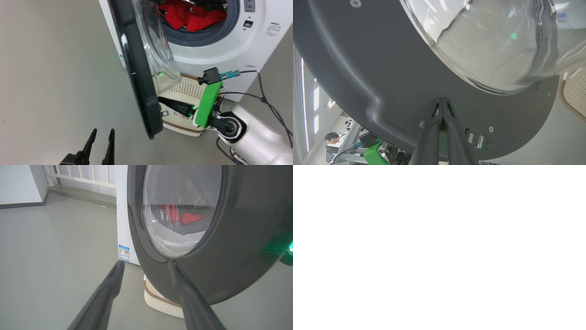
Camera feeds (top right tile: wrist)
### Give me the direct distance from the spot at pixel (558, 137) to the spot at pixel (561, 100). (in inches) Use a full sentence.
A straight line from the spot at pixel (558, 137) to the spot at pixel (561, 100) would be 5 inches long.

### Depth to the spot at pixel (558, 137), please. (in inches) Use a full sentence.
The distance from the camera to the spot at pixel (558, 137) comes out to 14 inches.

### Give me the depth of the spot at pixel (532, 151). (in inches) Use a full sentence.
The distance from the camera to the spot at pixel (532, 151) comes out to 16 inches.

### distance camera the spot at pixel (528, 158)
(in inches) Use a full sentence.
The estimated depth of the spot at pixel (528, 158) from the camera is 16 inches.

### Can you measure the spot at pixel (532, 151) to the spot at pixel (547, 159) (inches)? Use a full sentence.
The estimated distance from the spot at pixel (547, 159) to the spot at pixel (532, 151) is 2 inches.

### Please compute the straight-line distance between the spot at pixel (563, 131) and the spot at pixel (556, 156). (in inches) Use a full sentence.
A straight line from the spot at pixel (563, 131) to the spot at pixel (556, 156) would be 3 inches long.

